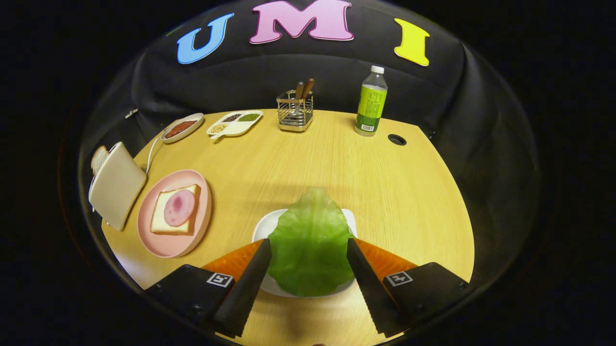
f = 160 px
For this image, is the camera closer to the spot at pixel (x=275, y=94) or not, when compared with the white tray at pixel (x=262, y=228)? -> no
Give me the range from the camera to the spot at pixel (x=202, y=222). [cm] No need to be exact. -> about 19 centimetres
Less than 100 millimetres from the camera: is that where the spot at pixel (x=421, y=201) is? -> no
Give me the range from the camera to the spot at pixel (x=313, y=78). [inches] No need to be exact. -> about 18 inches
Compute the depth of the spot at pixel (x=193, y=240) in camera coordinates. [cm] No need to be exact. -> about 16 centimetres
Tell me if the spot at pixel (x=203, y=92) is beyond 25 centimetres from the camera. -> yes
